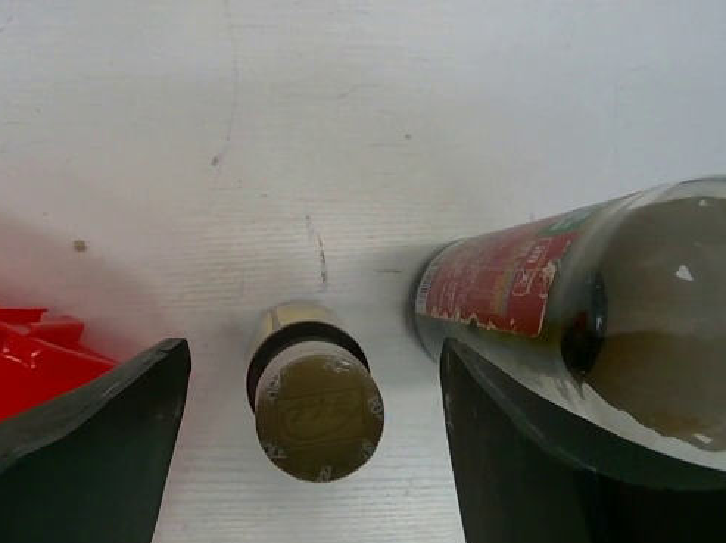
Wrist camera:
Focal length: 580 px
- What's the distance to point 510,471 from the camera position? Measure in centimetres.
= 9.3
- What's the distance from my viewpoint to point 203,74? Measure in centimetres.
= 27.0
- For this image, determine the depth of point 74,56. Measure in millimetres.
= 262
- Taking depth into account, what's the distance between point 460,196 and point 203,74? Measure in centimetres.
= 13.5
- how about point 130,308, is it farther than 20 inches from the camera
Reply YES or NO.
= NO
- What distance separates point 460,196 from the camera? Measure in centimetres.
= 28.5
